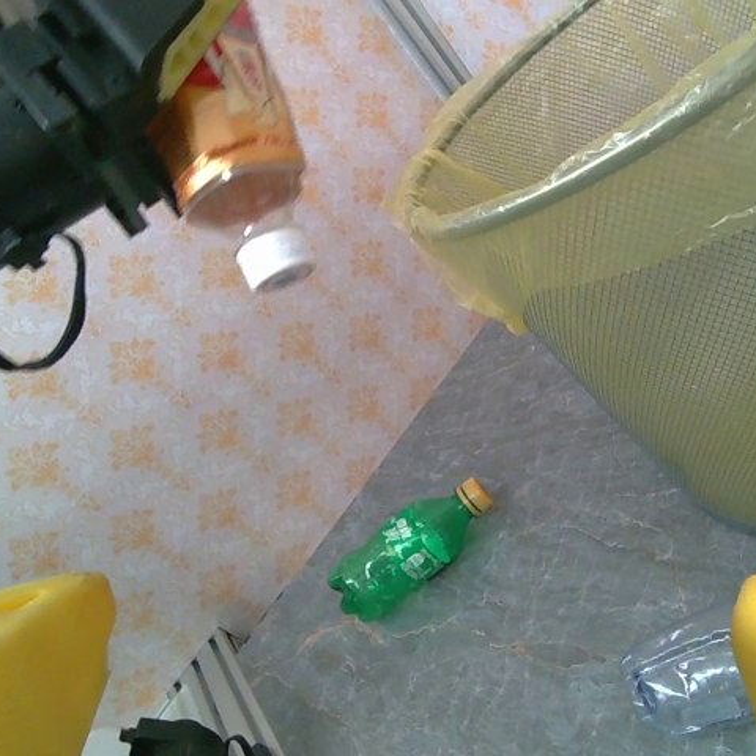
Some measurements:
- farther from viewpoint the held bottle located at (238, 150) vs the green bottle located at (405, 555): the green bottle
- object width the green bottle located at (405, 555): 6.1 centimetres
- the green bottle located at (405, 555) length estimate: 16.6 centimetres
